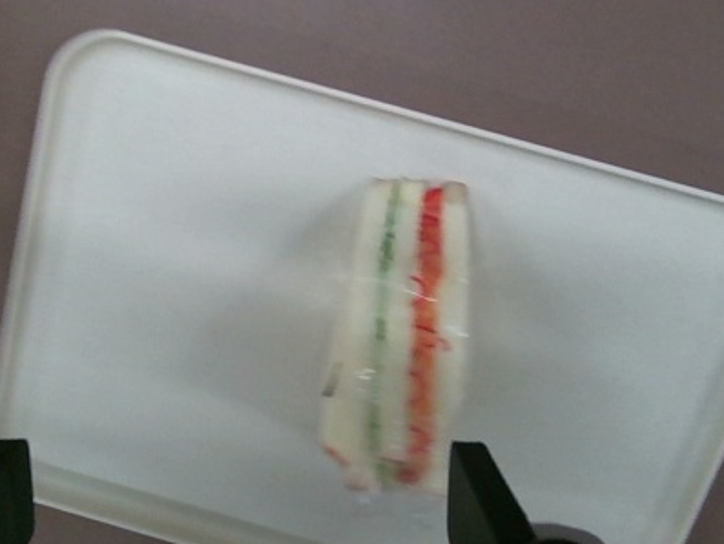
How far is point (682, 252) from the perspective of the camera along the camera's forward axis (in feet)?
1.191

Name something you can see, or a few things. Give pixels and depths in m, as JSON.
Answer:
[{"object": "cream tray", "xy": [150, 305], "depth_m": 0.372}]

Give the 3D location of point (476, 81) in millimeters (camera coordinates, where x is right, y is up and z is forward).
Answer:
(55, 92, 340)

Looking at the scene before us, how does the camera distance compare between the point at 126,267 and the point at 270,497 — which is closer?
the point at 126,267

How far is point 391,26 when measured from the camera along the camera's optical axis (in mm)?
333

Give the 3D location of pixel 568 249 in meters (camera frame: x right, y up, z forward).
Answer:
(0.102, 0.012, 0.362)

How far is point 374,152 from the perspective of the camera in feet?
1.145

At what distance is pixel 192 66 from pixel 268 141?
53 mm

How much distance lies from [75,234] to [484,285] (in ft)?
0.701

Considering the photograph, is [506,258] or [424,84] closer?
[424,84]

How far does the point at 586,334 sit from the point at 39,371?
294mm

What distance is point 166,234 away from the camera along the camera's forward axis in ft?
1.183

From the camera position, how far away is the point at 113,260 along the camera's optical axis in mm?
364

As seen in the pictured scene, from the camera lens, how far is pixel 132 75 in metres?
0.337

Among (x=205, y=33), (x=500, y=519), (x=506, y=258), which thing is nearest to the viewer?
(x=500, y=519)

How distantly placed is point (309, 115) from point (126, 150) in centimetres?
9.5

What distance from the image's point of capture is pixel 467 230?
360 mm

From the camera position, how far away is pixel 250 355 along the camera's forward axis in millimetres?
379
